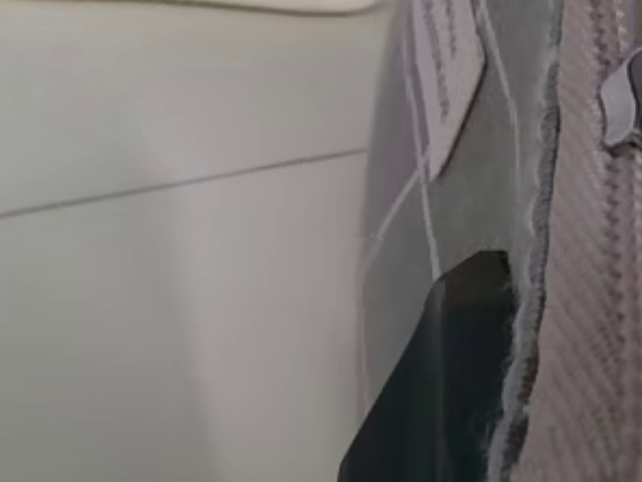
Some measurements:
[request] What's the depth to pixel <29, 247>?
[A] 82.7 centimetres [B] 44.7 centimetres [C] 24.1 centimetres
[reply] [C]
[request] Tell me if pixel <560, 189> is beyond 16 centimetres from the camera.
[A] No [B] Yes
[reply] [A]
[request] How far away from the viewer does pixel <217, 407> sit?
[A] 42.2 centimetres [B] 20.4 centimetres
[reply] [B]
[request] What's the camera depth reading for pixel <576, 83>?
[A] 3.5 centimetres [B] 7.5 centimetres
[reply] [B]
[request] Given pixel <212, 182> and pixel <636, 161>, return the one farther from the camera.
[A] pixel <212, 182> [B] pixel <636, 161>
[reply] [A]
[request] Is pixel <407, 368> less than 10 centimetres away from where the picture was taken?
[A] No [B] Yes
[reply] [B]
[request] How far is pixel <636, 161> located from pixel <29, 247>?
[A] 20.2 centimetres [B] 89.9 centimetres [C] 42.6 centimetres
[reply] [A]
